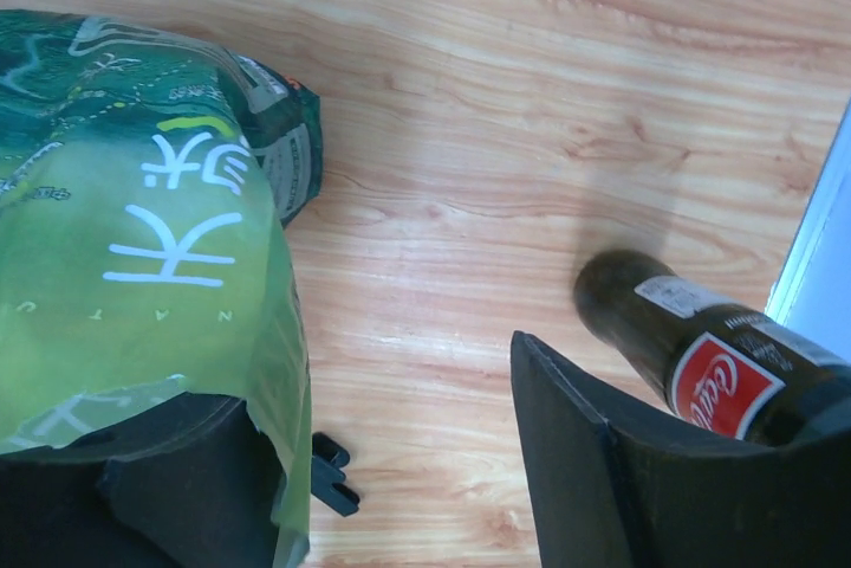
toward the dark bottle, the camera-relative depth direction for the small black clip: closer
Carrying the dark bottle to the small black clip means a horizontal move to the left in the frame.
